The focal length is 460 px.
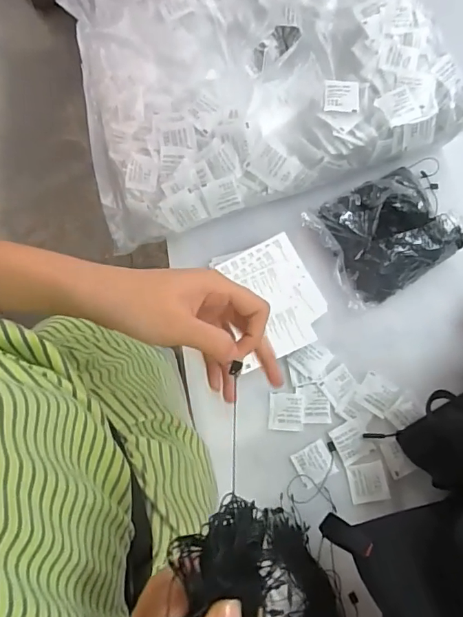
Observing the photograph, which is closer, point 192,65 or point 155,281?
point 155,281

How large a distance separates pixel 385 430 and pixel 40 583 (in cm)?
38.0

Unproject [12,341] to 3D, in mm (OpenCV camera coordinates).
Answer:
(-140, 21, 316)

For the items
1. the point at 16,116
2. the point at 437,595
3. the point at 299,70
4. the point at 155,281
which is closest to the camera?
the point at 155,281

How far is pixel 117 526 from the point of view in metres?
0.292

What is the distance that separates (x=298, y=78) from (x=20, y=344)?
40.6 cm

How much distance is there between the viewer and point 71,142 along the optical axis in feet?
5.233

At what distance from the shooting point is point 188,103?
0.519 m

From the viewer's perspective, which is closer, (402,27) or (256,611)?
(256,611)

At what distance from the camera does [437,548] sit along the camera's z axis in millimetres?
381

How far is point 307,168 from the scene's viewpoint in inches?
20.84

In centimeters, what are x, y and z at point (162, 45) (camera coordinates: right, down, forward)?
(-7.9, -31.0, 54.3)

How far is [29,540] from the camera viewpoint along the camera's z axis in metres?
0.217

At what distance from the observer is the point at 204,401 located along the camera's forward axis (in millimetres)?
510

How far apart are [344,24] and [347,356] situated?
402 mm

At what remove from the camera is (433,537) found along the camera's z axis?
386 mm

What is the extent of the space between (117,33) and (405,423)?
1.855 ft

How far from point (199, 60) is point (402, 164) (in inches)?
11.09

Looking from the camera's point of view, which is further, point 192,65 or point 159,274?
point 192,65

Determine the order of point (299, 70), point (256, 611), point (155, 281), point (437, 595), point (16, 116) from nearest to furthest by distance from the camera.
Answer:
point (256, 611)
point (155, 281)
point (437, 595)
point (299, 70)
point (16, 116)

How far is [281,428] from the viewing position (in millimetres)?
519

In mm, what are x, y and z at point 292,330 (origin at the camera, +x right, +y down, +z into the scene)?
(68, 23, 501)

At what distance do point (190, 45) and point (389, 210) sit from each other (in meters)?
0.306
